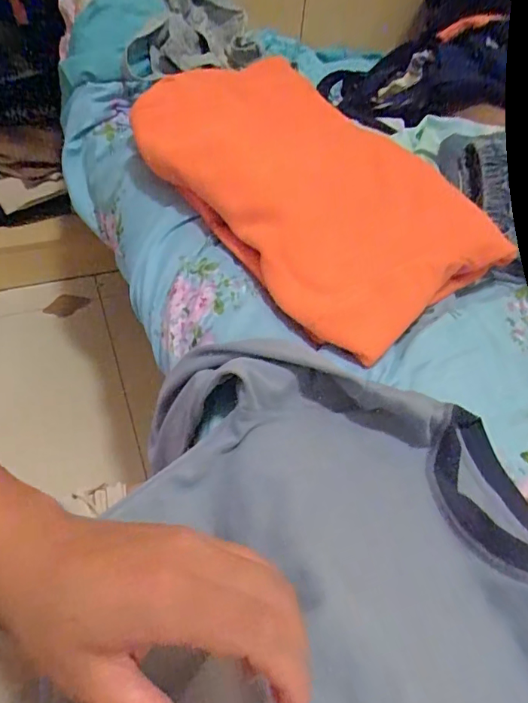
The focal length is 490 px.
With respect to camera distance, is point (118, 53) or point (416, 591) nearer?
point (416, 591)

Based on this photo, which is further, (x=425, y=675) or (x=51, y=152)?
(x=51, y=152)

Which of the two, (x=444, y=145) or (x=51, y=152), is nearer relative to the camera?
(x=444, y=145)

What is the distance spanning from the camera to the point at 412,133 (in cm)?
64.7

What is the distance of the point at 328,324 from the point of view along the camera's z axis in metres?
0.438

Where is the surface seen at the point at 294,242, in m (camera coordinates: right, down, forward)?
(0.029, -0.102, 0.459)

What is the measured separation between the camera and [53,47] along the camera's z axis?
2.704 feet

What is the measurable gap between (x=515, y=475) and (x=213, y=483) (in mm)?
241

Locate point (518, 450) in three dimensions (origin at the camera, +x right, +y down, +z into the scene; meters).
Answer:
(0.214, 0.084, 0.410)

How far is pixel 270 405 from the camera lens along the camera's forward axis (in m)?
0.374

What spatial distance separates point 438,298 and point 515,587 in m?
0.289

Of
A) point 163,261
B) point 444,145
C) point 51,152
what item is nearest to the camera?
point 163,261

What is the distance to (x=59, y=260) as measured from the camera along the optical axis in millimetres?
1107

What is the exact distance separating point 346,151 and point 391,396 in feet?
1.115

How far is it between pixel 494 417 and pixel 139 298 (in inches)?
14.63

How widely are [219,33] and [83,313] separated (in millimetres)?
637

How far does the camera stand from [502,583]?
30.6cm

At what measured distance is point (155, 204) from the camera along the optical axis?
22.34 inches

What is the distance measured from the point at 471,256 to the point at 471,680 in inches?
14.74

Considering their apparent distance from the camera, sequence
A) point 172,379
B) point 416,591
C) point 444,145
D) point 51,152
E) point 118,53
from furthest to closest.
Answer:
point 51,152 > point 118,53 > point 444,145 > point 172,379 > point 416,591

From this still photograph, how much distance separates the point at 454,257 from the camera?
49.3 centimetres

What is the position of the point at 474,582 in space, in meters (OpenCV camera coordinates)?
(0.134, 0.147, 0.310)

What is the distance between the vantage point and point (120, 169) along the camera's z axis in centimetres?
64.5
